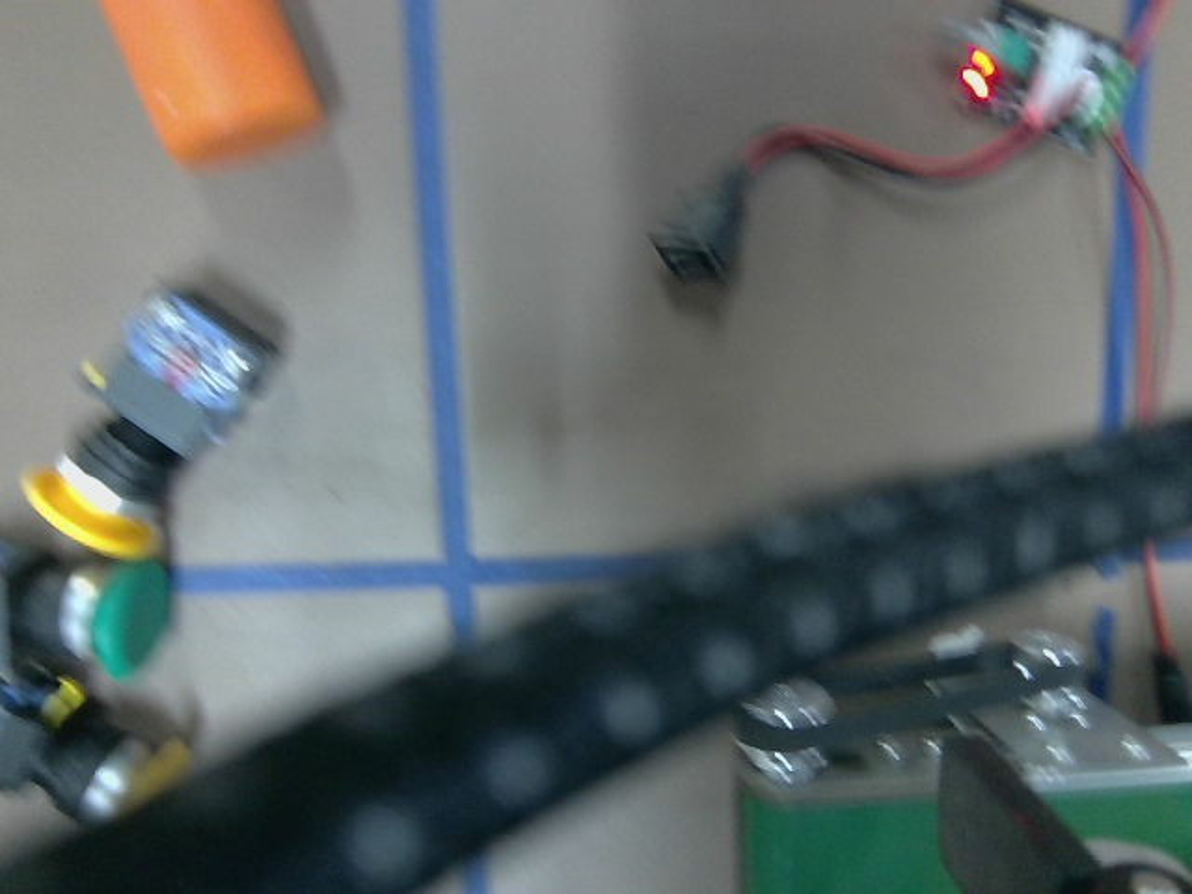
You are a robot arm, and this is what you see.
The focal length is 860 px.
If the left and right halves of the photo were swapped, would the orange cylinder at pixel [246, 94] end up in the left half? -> no
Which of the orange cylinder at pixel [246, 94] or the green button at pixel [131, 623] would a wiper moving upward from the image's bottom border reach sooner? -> the green button
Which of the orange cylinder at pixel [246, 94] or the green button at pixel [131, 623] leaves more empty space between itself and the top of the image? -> the green button
